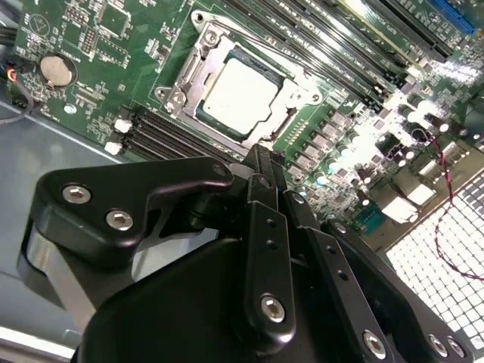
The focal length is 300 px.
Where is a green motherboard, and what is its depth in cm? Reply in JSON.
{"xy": [340, 76], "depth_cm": 20.2}
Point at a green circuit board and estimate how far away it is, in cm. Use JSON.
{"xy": [128, 48], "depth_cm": 19.6}
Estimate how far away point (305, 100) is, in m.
0.210
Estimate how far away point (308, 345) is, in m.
0.067
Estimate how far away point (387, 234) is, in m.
0.246
